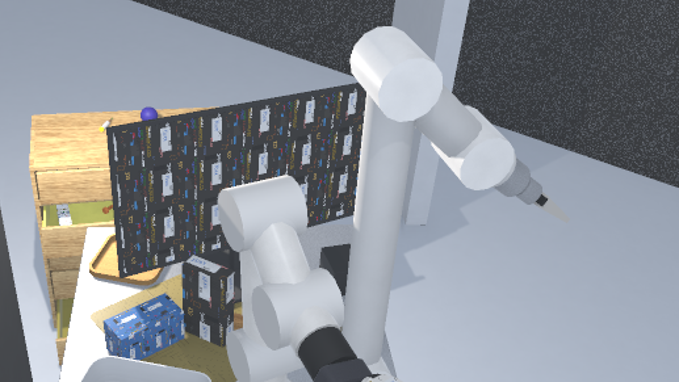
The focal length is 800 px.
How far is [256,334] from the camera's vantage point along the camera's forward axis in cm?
132.8

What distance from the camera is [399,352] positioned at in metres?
2.852

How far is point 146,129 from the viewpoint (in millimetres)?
1459

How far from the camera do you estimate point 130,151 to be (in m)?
1.467

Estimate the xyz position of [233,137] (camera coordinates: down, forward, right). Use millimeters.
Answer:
(-104, 1567, -206)

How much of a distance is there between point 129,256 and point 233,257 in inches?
9.73

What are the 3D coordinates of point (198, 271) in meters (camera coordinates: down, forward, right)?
(0.151, 1.514, -0.264)

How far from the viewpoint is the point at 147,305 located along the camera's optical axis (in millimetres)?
1568

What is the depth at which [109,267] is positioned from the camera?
1.762 metres

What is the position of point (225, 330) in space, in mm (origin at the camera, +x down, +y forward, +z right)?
(273, 1573, -224)

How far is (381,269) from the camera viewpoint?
4.188ft

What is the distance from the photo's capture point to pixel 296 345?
3.819ft

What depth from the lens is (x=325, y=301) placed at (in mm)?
1195
